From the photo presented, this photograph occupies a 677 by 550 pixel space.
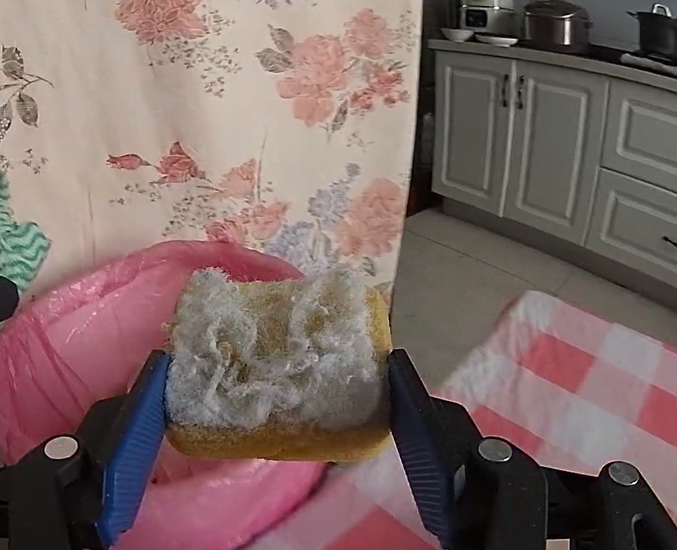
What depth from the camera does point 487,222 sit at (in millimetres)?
1920

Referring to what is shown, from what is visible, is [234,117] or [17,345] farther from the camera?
[234,117]

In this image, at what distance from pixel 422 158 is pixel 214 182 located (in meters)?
1.841

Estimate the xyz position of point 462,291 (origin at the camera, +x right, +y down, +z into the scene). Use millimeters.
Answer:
(438, 62, 1566)

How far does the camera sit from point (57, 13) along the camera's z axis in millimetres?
287

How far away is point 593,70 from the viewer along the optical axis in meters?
1.285

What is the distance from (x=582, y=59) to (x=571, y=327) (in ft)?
4.491

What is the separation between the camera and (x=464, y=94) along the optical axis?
172.3cm

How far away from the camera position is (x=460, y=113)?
1.778 m

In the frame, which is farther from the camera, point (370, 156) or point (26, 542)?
point (370, 156)

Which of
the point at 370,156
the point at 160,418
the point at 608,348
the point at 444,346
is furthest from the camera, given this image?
the point at 444,346

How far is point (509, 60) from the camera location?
1514 millimetres

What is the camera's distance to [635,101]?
1218 millimetres

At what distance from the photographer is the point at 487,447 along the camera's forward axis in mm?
78

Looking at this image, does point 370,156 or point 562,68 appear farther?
point 562,68

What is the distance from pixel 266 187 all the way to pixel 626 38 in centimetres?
191.4

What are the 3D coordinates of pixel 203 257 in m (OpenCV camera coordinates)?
(-0.109, -0.014, 0.358)

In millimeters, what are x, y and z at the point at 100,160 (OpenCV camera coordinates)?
(-219, -106, 373)

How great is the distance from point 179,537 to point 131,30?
39.9 centimetres

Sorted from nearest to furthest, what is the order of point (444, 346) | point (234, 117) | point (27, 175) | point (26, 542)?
1. point (26, 542)
2. point (27, 175)
3. point (234, 117)
4. point (444, 346)

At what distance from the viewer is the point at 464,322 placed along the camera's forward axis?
142.4cm

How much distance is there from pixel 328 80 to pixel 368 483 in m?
0.434
